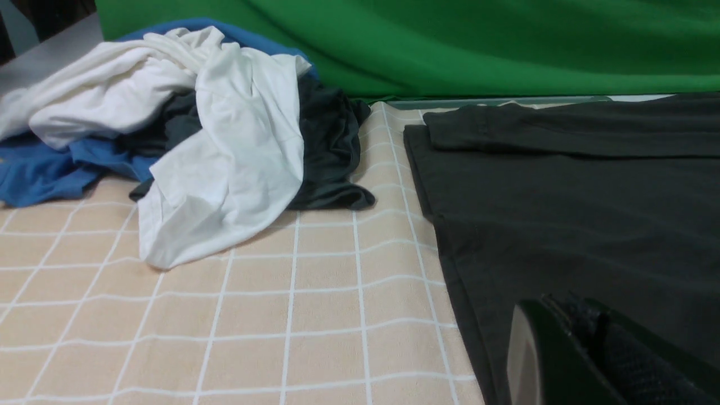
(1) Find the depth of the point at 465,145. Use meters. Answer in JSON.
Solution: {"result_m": 0.517}
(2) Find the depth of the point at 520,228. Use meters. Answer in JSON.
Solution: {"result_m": 0.396}
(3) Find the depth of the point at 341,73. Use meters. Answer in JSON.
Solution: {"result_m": 0.642}
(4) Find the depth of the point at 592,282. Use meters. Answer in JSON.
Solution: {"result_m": 0.350}
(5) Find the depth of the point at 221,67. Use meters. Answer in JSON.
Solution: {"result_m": 0.470}
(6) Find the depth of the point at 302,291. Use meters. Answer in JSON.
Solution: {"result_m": 0.354}
